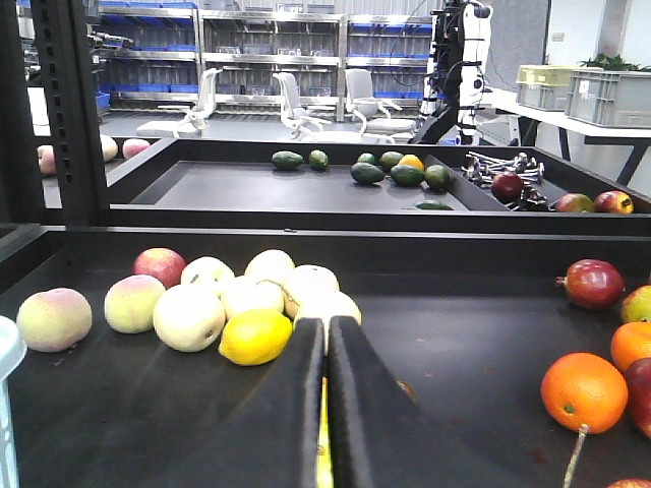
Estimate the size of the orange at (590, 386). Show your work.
Actual size ≈ 8.0 cm
Edge pixels: (557, 420), (612, 365)
Apparent size = √((612 - 557)² + (420 - 365)²) = 78 px
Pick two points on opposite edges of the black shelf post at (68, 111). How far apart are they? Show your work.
Actual size ≈ 7.8 cm
Edge pixels: (49, 114), (96, 109)
Apparent size = √((96 - 49)² + (114 - 109)²) = 47 px
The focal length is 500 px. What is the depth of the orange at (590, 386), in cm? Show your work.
Distance = focal length × actual size / apparent size = 500 × 8.0 / 78 = 51.3 cm
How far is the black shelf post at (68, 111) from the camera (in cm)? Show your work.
Distance = focal length × actual size / apparent size = 500 × 7.8 / 47 = 83.0 cm
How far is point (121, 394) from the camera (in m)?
0.56
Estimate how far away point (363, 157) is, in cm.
153.8
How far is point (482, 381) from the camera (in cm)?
59.2
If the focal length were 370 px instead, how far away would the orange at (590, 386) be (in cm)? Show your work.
Distance = focal length × actual size / apparent size = 370 × 8.0 / 78 = 37.9 cm
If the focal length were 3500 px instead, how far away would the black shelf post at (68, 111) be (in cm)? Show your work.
Distance = focal length × actual size / apparent size = 3500 × 7.8 / 47 = 580.9 cm
